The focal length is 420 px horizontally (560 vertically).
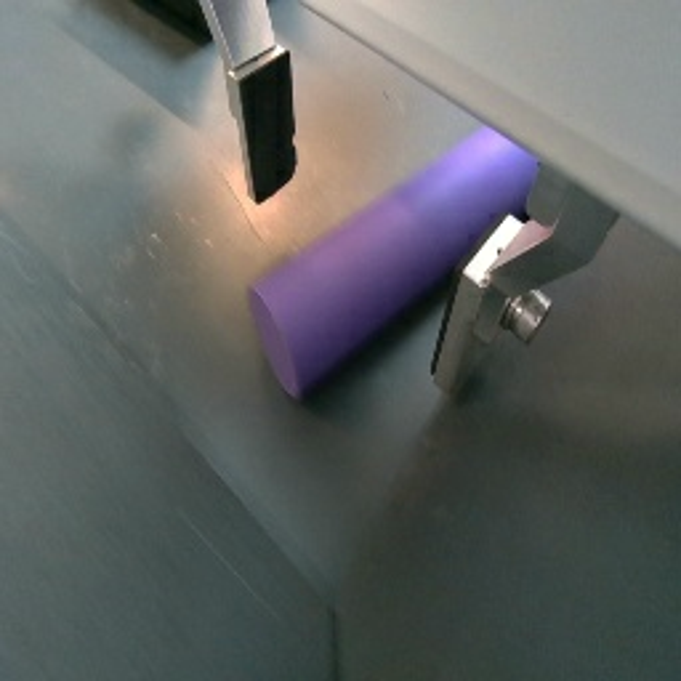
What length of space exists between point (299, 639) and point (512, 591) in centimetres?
5.0

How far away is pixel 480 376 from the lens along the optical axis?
131 millimetres

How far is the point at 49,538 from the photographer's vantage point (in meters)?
0.087

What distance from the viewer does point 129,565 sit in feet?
0.298

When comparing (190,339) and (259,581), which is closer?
(259,581)

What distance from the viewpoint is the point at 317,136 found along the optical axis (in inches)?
8.45

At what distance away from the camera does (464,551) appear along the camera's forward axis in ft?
0.317

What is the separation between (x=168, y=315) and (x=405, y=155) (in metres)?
0.128

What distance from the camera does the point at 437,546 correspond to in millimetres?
102

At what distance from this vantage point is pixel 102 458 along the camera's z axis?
108 millimetres

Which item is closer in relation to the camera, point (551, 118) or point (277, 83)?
point (551, 118)

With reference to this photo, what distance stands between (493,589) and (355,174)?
15.5 centimetres

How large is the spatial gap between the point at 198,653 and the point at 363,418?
7.8 centimetres

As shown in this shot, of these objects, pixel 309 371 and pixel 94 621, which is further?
pixel 309 371

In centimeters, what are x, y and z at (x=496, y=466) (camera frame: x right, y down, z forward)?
(4.2, 2.4, 10.6)

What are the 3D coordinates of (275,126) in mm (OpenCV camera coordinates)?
(-22, -62, 160)

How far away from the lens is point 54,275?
6.80 inches

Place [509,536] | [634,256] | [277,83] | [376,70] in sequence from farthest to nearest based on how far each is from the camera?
1. [376,70]
2. [277,83]
3. [634,256]
4. [509,536]

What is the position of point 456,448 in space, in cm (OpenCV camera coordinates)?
(3.5, 2.3, 11.9)

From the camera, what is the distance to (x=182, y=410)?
147 millimetres

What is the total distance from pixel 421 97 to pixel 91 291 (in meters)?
0.183

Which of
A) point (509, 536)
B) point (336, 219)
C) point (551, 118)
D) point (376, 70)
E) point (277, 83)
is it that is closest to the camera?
point (551, 118)
